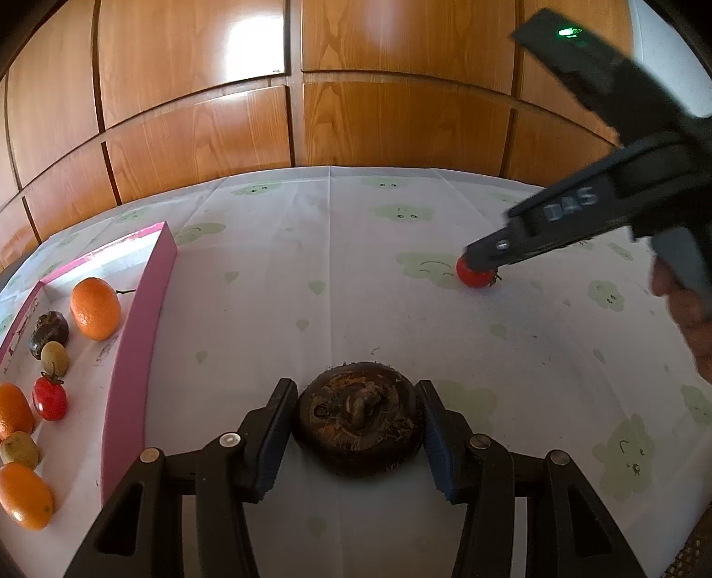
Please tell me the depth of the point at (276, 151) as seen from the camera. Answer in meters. Depth: 0.413 metres.
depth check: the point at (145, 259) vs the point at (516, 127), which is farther The point at (516, 127), by depth.
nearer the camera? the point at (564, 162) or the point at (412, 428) The point at (412, 428) is closest.
